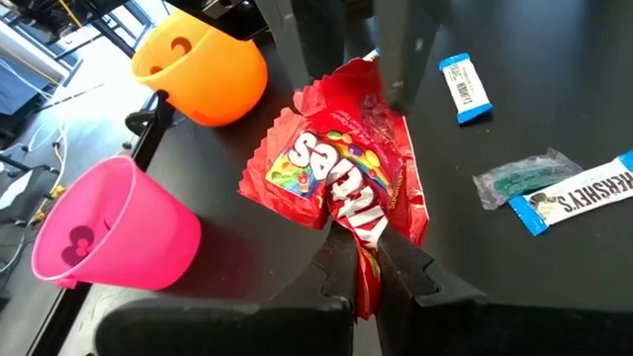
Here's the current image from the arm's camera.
Tell me the distance from the viewpoint to the point at (237, 46). [cm]
Answer:
43.2 centimeters.
Compare the point at (196, 24) with the point at (310, 30): which one is closer to the camera?
Answer:
The point at (310, 30).
the point at (21, 125) further from lens than the point at (414, 87)
Answer:
Yes.
If I drew a straight line from the point at (414, 87) to the point at (237, 195), how long would it be? [cm]
Answer:
35.3 centimeters.
Report the depth value at the point at (237, 195). [cm]
Answer:
42.2 centimeters.
How far from the camera would you say the point at (271, 73) is? [cm]
Answer:
53.7 centimeters.
